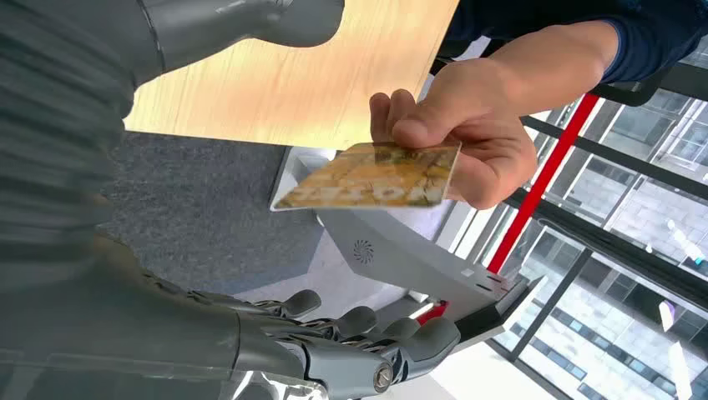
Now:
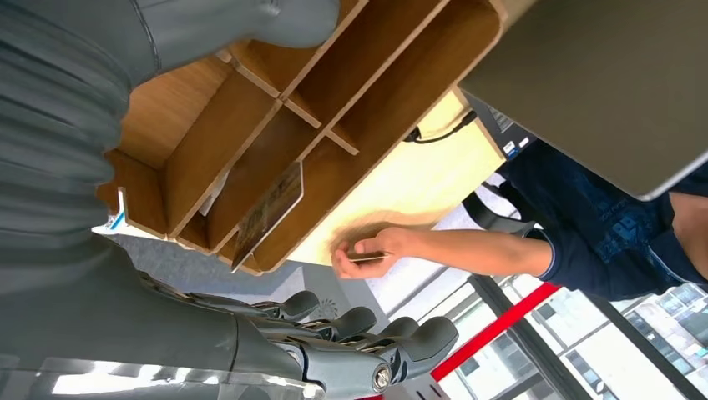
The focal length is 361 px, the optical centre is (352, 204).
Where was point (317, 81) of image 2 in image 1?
out of view
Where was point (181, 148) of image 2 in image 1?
out of view
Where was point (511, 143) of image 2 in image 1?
out of view
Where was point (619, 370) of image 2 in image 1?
[661, 215]
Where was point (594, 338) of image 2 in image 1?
[627, 196]
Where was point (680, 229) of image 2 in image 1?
out of view
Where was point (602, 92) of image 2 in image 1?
out of view
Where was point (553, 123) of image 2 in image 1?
out of view
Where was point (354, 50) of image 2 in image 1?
out of view
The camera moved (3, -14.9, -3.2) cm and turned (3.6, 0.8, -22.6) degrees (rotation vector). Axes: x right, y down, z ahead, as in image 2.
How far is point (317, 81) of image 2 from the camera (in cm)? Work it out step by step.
In image 1: out of view, so can't triangulate
Estimated depth ≈ 20.1 cm
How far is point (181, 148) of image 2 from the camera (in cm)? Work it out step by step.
In image 1: out of view, so can't triangulate
Estimated depth ≈ 22.8 cm
